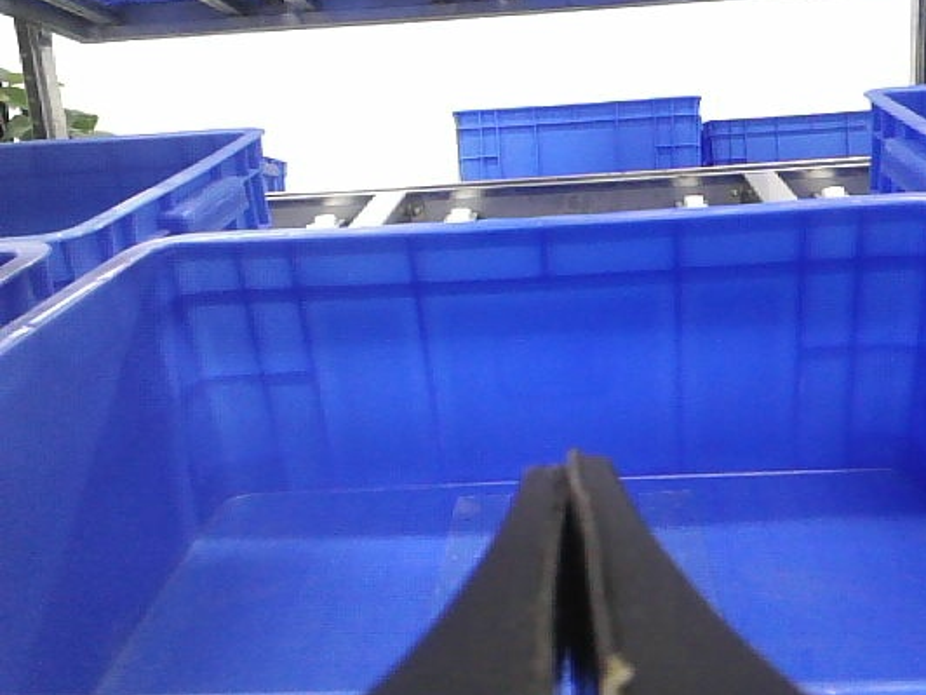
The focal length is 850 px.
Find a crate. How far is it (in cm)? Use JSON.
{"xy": [624, 136], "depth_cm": 150.7}
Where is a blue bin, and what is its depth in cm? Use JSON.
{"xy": [841, 399], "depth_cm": 47.3}
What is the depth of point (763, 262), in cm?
44.5
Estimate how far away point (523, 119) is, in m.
1.51
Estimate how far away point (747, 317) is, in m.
0.46
